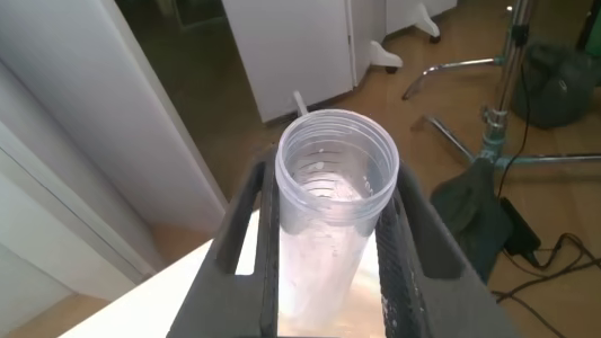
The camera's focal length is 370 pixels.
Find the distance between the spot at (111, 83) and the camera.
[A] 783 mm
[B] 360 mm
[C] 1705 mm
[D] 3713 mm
A

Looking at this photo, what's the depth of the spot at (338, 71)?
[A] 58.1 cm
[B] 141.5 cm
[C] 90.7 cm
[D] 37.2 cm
B

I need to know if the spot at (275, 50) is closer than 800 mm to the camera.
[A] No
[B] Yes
A

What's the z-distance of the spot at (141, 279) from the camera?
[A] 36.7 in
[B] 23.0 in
A

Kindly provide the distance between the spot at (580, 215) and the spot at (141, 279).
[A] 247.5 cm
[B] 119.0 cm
B

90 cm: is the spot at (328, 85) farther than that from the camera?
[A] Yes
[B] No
A

